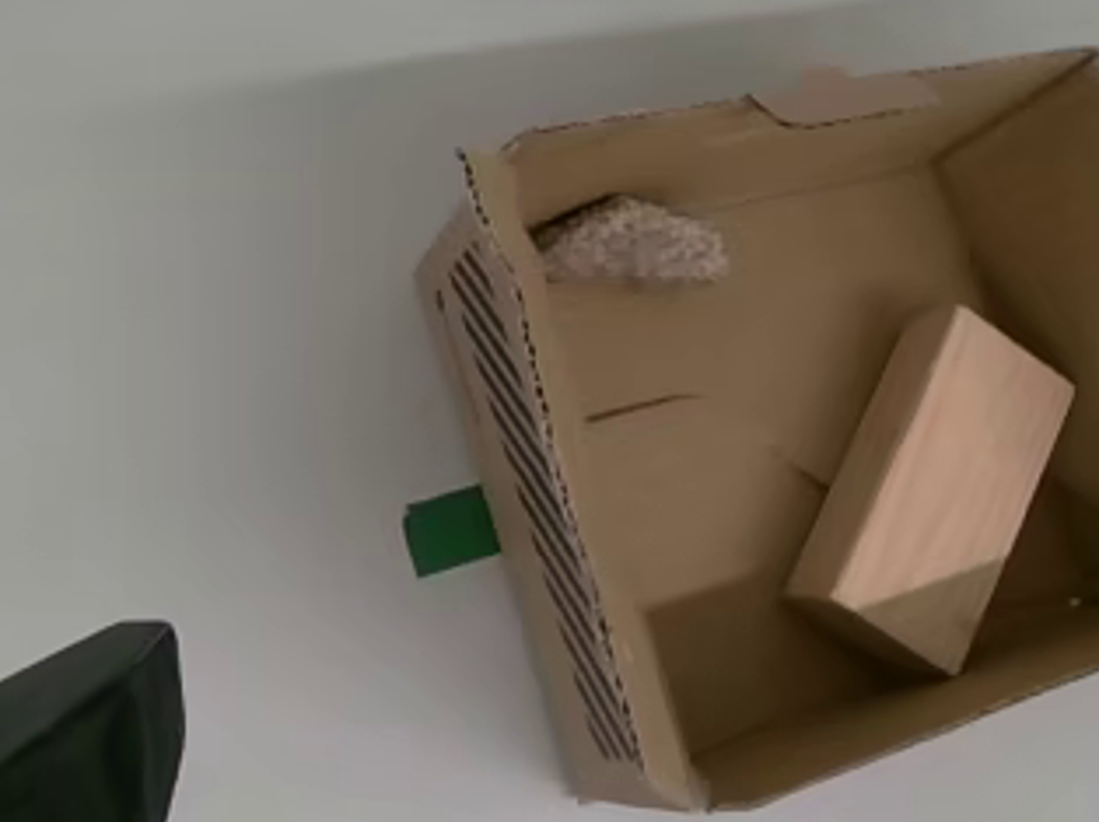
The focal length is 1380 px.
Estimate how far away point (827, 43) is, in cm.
58.0
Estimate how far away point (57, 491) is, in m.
0.443
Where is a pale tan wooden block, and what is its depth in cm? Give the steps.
Location: (936, 477)
Edges: (865, 644), (1005, 338)
Size in the image = √((1005 - 865)² + (644 - 338)²) = 337 px
True size ≈ 12.8 cm
Distance from the camera = focal length · true size / size in the image = 1380 · 12.8 / 337 = 52.4 cm
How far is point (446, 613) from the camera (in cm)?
48.0
